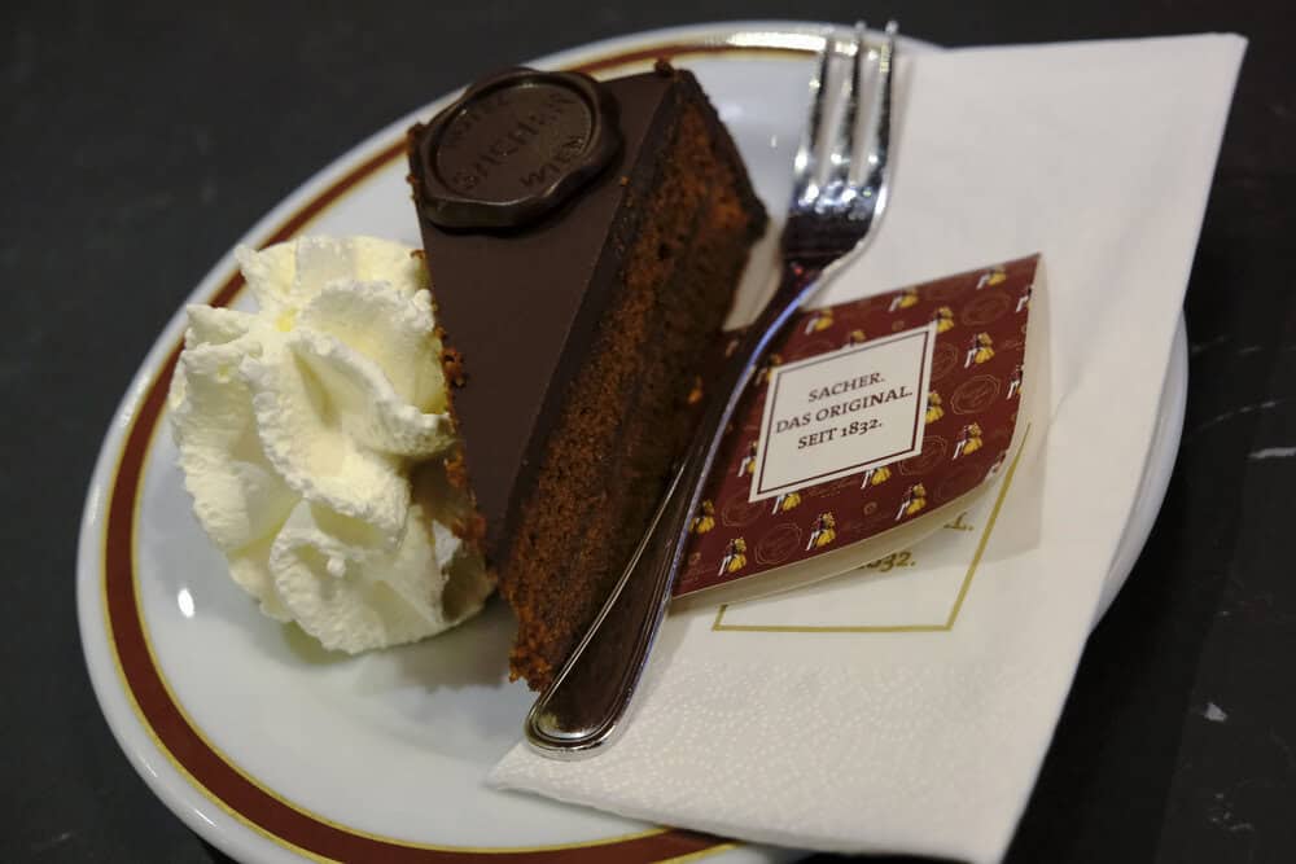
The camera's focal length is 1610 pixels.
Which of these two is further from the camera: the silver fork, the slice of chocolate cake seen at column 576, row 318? The silver fork.
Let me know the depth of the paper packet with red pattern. Approximately 0.306 m.
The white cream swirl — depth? Approximately 0.310 m.
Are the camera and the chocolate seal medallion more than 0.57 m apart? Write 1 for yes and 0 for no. 0
